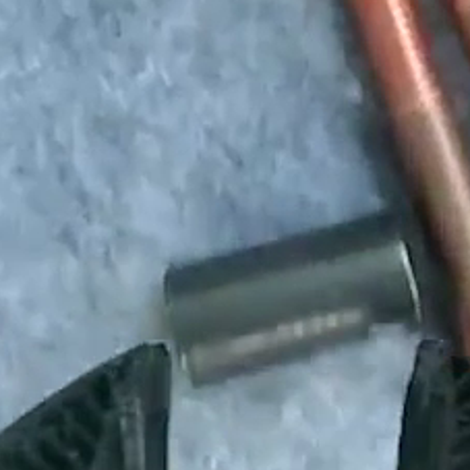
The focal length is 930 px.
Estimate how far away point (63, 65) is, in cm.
14.0
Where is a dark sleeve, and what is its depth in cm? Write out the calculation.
Location: (288, 297)
Endpoints: (167, 330), (421, 264)
Size in the image = √((421 − 167)² + (330 − 264)²) = 262 px
Real size ≈ 3.9 cm
Depth = focal length × real size / size in the image = 930 × 3.9 / 262 = 13.8 cm
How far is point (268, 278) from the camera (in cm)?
13.6
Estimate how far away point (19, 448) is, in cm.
10.3
